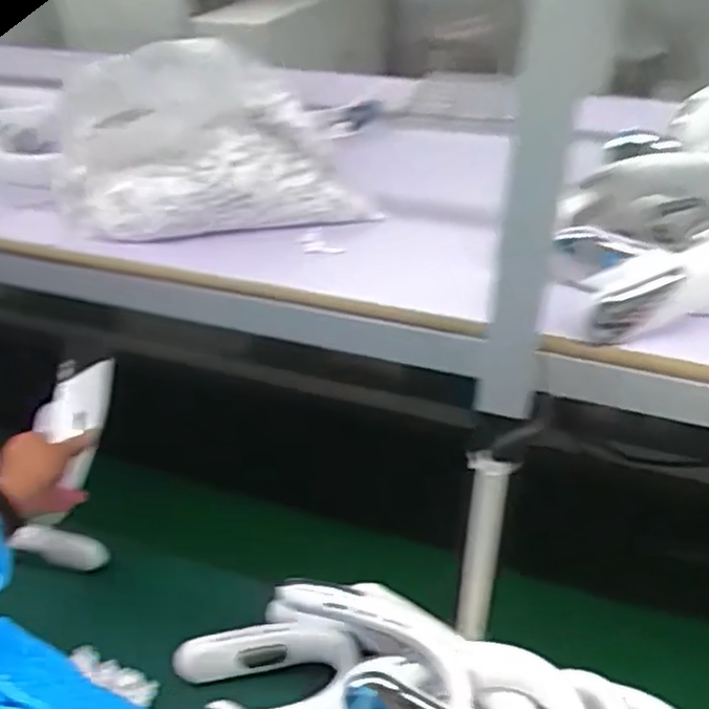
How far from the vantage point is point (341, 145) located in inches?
34.00

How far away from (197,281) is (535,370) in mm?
298

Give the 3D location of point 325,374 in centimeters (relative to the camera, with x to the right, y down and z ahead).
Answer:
(-4.5, 3.2, 108.1)

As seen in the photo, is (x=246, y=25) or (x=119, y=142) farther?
(x=246, y=25)

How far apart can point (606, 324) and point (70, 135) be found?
50.5cm

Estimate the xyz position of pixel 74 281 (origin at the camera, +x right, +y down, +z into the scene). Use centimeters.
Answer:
(-25.5, -6.7, 63.8)

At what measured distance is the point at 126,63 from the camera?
579mm

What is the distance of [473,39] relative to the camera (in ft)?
5.129

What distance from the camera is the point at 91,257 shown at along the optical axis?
62.0cm

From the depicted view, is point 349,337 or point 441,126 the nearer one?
point 349,337

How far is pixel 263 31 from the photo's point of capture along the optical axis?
1051 millimetres

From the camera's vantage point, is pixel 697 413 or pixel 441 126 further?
pixel 441 126

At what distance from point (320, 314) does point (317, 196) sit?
12.7 cm

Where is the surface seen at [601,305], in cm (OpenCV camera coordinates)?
(18.9, -3.7, 53.4)

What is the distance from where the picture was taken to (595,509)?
1.255 metres

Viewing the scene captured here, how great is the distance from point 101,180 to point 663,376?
0.498m

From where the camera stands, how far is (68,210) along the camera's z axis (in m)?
0.647

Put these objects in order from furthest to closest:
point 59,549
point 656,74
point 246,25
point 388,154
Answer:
point 656,74 → point 246,25 → point 388,154 → point 59,549

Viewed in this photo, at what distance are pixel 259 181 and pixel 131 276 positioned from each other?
5.55 inches

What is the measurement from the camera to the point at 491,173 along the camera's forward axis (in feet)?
3.059

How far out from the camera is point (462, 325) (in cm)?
56.7

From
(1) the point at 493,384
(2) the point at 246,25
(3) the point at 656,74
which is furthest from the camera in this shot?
(3) the point at 656,74

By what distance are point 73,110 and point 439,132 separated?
442 millimetres
